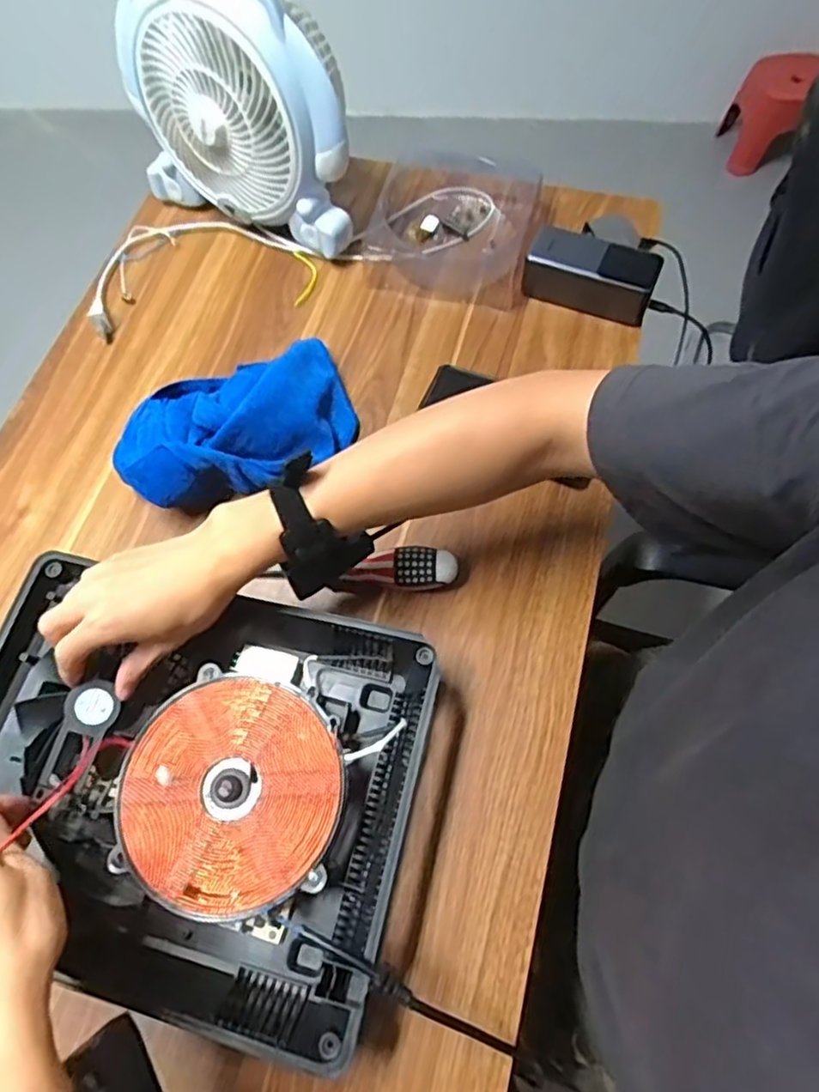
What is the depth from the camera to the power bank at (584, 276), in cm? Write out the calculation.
Opposite edges: (526, 256), (653, 292)
True span parallel to the image plane ≈ 13.5 cm
Span in the image = sqrt((653 - 526)^2 + (292 - 256)^2) = 132 px
Focal length ≈ 650 px
Depth = focal length * true span / span in the image = 650 * 13.5 / 132 = 66.5 cm
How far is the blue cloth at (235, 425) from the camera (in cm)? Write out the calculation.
Opposite edges: (116, 474), (344, 382)
True span parallel to the image plane ≈ 22.4 cm
Span in the image = sqrt((344 - 116)^2 + (474 - 382)^2) = 246 px
Depth = focal length * true span / span in the image = 650 * 22.4 / 246 = 59.2 cm
